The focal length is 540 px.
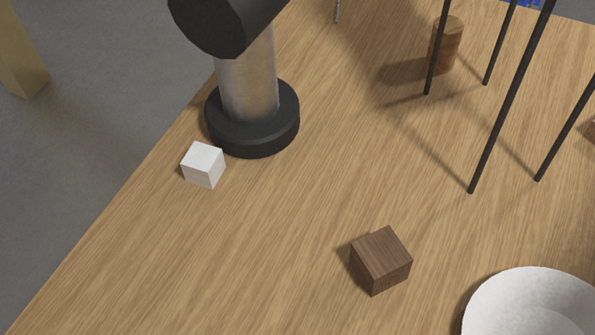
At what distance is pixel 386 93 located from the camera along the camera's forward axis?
26.71 inches

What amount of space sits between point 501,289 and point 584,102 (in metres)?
0.189

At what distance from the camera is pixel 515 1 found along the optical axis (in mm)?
576

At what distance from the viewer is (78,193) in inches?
61.05

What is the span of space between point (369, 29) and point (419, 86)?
12.4 centimetres

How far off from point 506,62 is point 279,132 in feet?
1.078

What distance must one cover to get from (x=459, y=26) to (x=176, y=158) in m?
0.375

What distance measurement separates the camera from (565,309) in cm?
50.3

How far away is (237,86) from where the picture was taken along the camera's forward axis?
0.556 metres

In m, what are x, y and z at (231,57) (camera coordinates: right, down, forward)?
(-0.060, -0.102, 0.498)

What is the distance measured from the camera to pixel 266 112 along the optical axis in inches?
23.54

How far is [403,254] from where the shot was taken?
502 mm

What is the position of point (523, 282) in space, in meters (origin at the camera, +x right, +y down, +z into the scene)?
(0.216, 0.110, 0.511)

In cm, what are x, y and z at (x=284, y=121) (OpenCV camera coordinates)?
(-1.5, -5.2, 61.0)

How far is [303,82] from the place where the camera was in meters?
0.694

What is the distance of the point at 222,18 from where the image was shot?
0.463m
